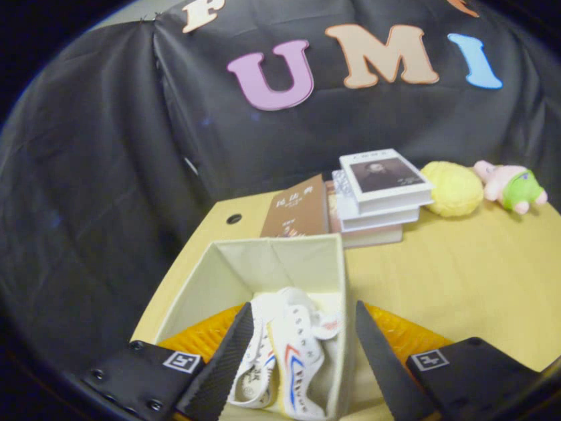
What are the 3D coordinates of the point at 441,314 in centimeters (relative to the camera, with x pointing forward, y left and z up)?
(23.3, -24.4, -18.3)

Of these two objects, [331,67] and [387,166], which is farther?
[331,67]

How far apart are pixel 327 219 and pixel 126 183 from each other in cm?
68.8

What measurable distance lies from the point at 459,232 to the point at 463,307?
0.217m

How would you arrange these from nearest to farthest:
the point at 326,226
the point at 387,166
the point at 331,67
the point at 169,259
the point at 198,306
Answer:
the point at 198,306 < the point at 326,226 < the point at 387,166 < the point at 331,67 < the point at 169,259

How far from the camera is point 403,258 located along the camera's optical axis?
36.8cm

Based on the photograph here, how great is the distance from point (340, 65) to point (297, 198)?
59.2cm

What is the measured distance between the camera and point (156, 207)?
779mm

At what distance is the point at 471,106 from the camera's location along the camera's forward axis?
49.3 cm

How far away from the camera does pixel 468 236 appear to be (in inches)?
13.54

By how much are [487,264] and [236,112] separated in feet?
3.211

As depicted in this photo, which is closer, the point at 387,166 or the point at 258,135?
the point at 387,166

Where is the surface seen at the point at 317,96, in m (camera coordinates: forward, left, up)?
(0.713, -0.120, 0.493)

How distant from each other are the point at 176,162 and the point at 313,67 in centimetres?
69.3

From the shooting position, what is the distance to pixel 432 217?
43.7cm

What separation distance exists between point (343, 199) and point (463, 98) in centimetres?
70.5

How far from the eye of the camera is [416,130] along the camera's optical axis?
0.663 meters

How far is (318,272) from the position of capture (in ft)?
1.022

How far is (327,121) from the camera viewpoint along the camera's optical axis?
0.762 metres

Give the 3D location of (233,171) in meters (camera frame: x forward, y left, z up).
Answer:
(0.948, 0.214, 0.198)

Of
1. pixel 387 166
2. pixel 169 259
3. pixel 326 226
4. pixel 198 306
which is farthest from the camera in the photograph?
pixel 169 259

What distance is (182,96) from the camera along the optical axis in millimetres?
752

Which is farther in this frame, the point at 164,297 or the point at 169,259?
the point at 169,259
